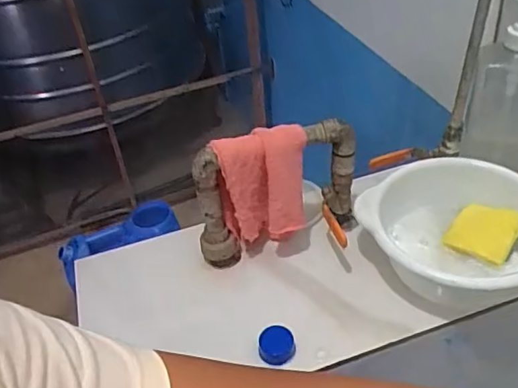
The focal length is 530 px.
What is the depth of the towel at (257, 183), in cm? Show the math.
Endpoints: (254, 128), (254, 241)
Physical size ~ 13.5 cm
Apparent size = 241 - 128 = 113 px
Depth = focal length * physical size / apparent size = 530 * 13.5 / 113 = 63.3 cm
